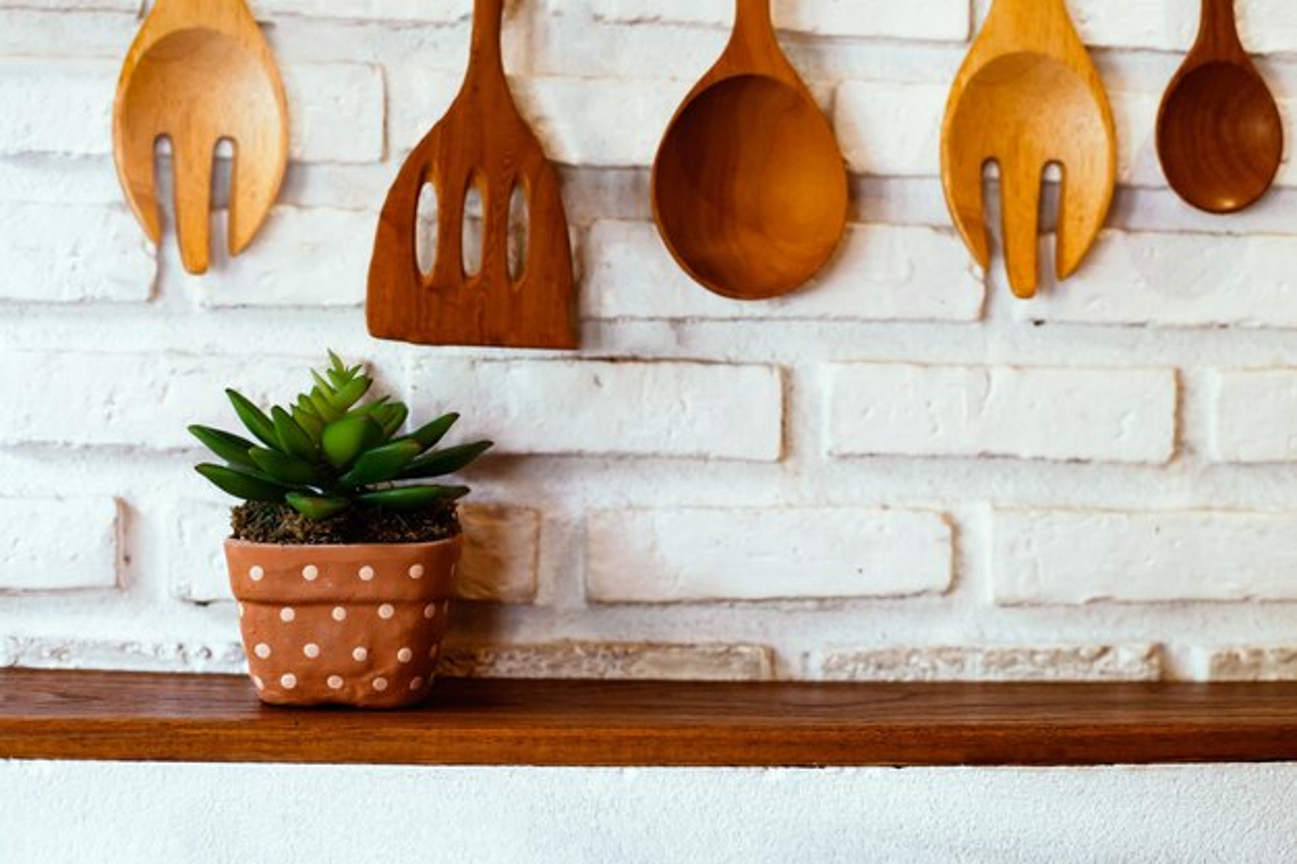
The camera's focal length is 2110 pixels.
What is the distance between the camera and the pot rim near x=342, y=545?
72.6 centimeters
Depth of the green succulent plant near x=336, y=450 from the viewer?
72.9 centimeters
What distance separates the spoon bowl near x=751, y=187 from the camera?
79.9 centimeters
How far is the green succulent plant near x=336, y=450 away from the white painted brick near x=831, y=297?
20.2 centimeters
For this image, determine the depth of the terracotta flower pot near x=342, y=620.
72.9 centimeters
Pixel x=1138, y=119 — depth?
81.6 centimeters
